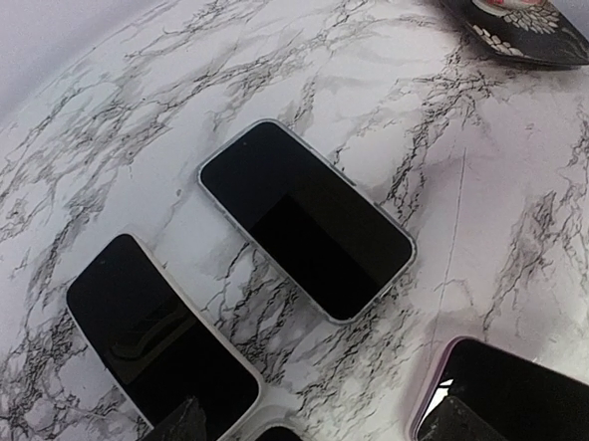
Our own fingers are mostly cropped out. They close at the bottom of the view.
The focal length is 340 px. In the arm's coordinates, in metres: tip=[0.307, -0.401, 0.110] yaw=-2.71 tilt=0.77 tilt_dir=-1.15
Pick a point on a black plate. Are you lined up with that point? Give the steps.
Black plate: pixel (535, 35)
Going straight down, the gripper lands at: (320, 392)
Offset right in the picture: about 0.268 m
Offset up in the picture: about 0.351 m
Picture right, in the arm's axes = (cos(yaw), sin(yaw)) = (cos(-2.71), sin(-2.71)) = (-0.908, -0.418)
Picture up, in the arm's axes = (-sin(yaw), cos(yaw)) = (0.418, -0.908)
Move = offset right * picture right + offset up * picture up = 0.268 * (-0.908, -0.418) + 0.351 * (0.418, -0.908) = (-0.097, -0.431) m
New position = tip + move = (0.307, -0.401) + (-0.097, -0.431) = (0.210, -0.832) m
Distance to move = sqrt((-0.097)^2 + (-0.431)^2) = 0.442 m
Lined up (within 0.02 m)? 0.442 >= 0.02, so no
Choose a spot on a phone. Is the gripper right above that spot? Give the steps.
Phone: pixel (336, 244)
Going straight down, the gripper lands at: (320, 392)
Offset right in the picture: about 0.012 m
Offset up in the picture: about 0.089 m
Picture right, in the arm's axes = (cos(yaw), sin(yaw)) = (cos(-2.71), sin(-2.71)) = (-0.908, -0.418)
Picture up, in the arm's axes = (-sin(yaw), cos(yaw)) = (0.418, -0.908)
Move = offset right * picture right + offset up * picture up = 0.012 * (-0.908, -0.418) + 0.089 * (0.418, -0.908) = (0.026, -0.086) m
New position = tip + move = (0.307, -0.401) + (0.026, -0.086) = (0.333, -0.487) m
Distance to move = sqrt(0.026^2 + (-0.086)^2) = 0.090 m
Lined up (within 0.02 m)? 0.090 >= 0.02, so no
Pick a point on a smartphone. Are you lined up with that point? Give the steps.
Smartphone: pixel (165, 357)
Going straight down, the gripper lands at: (320, 392)
Offset right in the picture: about -0.093 m
Offset up in the picture: about 0.018 m
Picture right, in the arm's axes = (cos(yaw), sin(yaw)) = (cos(-2.71), sin(-2.71)) = (-0.908, -0.418)
Picture up, in the arm's axes = (-sin(yaw), cos(yaw)) = (0.418, -0.908)
Move = offset right * picture right + offset up * picture up = -0.093 * (-0.908, -0.418) + 0.018 * (0.418, -0.908) = (0.092, 0.023) m
New position = tip + move = (0.307, -0.401) + (0.092, 0.023) = (0.399, -0.378) m
Distance to move = sqrt(0.092^2 + 0.023^2) = 0.095 m
Lined up (within 0.02 m)? 0.095 >= 0.02, so no
